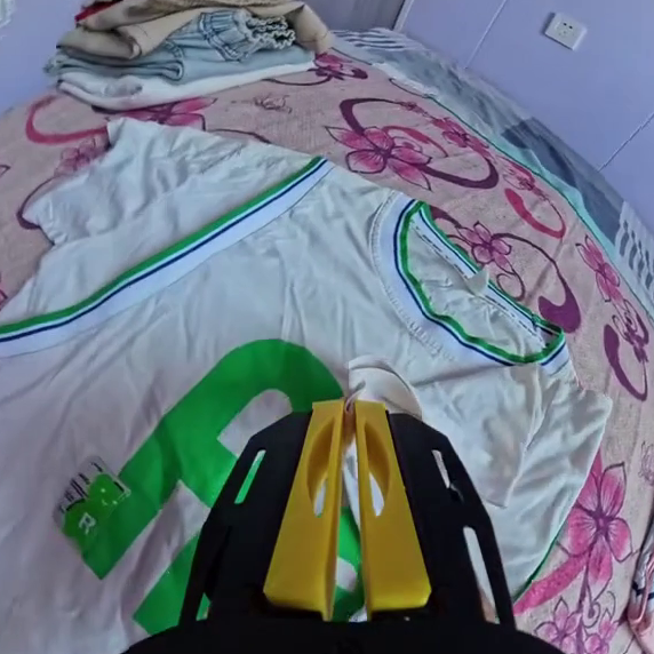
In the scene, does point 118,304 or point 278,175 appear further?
point 278,175

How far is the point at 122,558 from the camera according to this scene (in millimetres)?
135

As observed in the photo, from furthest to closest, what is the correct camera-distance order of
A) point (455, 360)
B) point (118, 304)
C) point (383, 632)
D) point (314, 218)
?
point (314, 218), point (455, 360), point (118, 304), point (383, 632)

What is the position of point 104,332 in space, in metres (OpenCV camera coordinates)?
(-0.159, -0.004, 0.203)

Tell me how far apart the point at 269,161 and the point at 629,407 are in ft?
1.698

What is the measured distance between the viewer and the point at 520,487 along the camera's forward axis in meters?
0.208

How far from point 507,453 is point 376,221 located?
0.242 meters

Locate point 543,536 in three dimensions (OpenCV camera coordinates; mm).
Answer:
(184, 166, 190)

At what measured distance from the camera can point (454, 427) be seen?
219 mm

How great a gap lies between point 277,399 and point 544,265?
0.371 metres

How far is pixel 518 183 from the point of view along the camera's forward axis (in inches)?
18.35

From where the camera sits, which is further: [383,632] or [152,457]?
[152,457]

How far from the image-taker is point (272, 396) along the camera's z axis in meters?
0.207

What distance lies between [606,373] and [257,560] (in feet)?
1.442

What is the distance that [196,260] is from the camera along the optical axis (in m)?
0.245

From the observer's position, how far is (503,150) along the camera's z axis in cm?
55.0

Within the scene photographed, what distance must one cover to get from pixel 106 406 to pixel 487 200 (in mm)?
474

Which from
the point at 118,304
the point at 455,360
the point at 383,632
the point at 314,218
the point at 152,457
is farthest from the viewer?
the point at 314,218

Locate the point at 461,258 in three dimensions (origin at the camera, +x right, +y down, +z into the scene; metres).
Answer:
(0.132, -0.073, 0.309)

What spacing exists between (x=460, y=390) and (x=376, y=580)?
0.209 metres

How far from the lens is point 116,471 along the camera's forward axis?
0.528ft

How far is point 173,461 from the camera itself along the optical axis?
172 millimetres

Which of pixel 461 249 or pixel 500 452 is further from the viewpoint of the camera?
pixel 461 249
